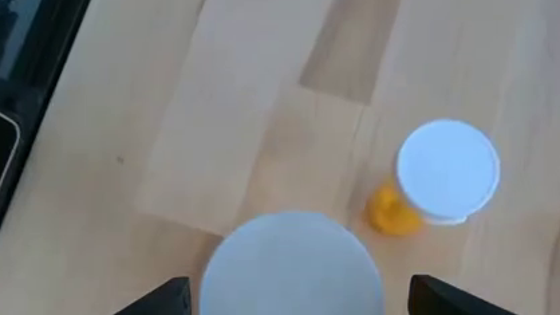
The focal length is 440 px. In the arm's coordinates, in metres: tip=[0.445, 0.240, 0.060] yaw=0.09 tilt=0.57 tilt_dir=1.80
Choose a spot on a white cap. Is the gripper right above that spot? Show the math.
White cap: pixel (290, 303)
Spot straight below the gripper: (306, 293)
Offset right in the picture ≈ -0.004 m
Offset up in the picture ≈ -0.003 m
Picture right, in the arm's axes = (cos(yaw), sin(yaw)) = (cos(0.09), sin(0.09)) = (0.996, 0.090)
Picture up, in the arm's axes = (-sin(yaw), cos(yaw)) = (-0.090, 0.996)
Move = offset right · picture right + offset up · picture up = -0.004 · (0.996, 0.090) + (-0.003) · (-0.090, 0.996) = (-0.004, -0.003) m
Target = tip + move = (0.445, 0.240) + (-0.004, -0.003) = (0.441, 0.237) m
Distance to move = √((-0.004)² + (-0.003)²) = 0.005 m
Lined up (within 0.02 m)? 0.005 < 0.02, so yes
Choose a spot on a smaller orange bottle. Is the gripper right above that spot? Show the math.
Smaller orange bottle: pixel (445, 178)
Spot straight below the gripper: (306, 293)
Offset right in the picture ≈ 0.036 m
Offset up in the picture ≈ 0.029 m
Picture right, in the arm's axes = (cos(yaw), sin(yaw)) = (cos(0.09), sin(0.09)) = (0.996, 0.090)
Picture up, in the arm's axes = (-sin(yaw), cos(yaw)) = (-0.090, 0.996)
Move = offset right · picture right + offset up · picture up = 0.036 · (0.996, 0.090) + 0.029 · (-0.090, 0.996) = (0.033, 0.032) m
Target = tip + move = (0.445, 0.240) + (0.033, 0.032) = (0.478, 0.272) m
Distance to move = √(0.033² + 0.032²) = 0.046 m
Lined up (within 0.02 m)? 0.046 ≥ 0.02, so no
